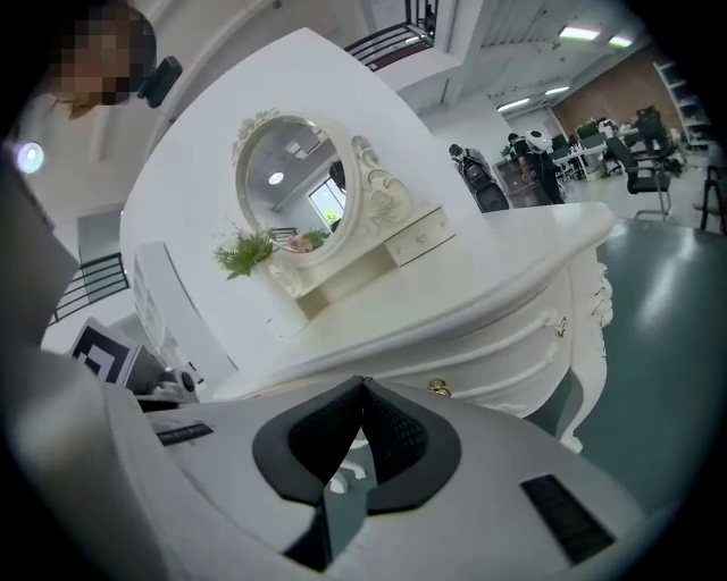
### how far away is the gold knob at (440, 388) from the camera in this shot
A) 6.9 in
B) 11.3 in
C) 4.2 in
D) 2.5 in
A

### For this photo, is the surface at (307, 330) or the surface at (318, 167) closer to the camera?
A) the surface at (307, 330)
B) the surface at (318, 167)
A

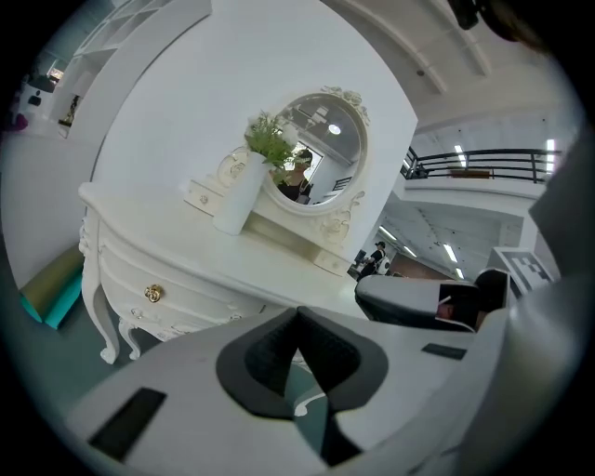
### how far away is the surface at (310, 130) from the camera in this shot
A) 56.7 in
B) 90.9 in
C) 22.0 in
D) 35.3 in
C

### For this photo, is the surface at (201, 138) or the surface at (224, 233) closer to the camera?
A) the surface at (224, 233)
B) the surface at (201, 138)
A

